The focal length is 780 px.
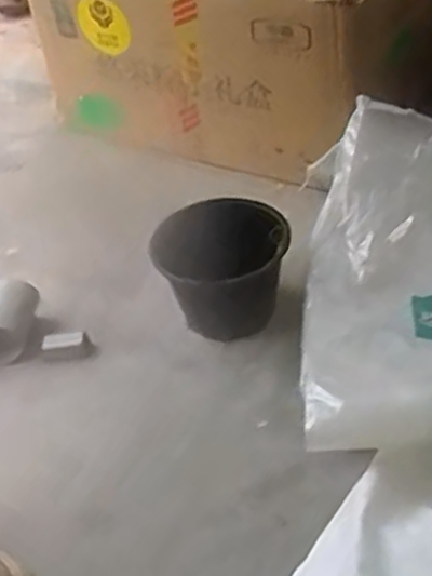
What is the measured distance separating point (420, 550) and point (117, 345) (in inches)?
18.22

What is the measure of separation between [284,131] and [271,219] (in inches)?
9.26

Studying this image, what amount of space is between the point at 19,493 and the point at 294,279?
0.388 meters

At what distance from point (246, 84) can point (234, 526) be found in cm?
63.5

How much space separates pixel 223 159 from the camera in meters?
1.249

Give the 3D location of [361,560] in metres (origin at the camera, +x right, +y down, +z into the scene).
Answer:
(0.117, 0.217, 0.637)

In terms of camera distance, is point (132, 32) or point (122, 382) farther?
point (132, 32)

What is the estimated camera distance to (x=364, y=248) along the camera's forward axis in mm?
960

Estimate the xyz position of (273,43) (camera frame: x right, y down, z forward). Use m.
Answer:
(0.079, -0.337, 1.056)

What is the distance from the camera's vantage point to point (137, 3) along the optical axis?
114.0 centimetres

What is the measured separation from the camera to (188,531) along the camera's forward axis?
779 mm

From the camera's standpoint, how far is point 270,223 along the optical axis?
0.958m

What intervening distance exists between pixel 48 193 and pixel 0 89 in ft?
1.257

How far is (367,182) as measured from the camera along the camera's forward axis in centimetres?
104.1

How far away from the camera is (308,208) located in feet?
3.899

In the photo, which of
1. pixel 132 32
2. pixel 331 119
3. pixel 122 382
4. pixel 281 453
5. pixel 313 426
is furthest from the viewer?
pixel 132 32

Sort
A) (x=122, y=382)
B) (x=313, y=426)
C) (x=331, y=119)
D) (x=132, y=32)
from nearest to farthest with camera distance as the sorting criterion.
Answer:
(x=313, y=426), (x=122, y=382), (x=331, y=119), (x=132, y=32)

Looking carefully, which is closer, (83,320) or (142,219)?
(83,320)

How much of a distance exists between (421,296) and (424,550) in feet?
1.143

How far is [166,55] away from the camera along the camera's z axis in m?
1.183

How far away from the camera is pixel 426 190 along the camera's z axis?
0.972m

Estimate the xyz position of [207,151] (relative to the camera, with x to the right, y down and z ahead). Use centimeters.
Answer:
(-1.3, -22.0, 125.2)

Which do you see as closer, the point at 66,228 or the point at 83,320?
the point at 83,320
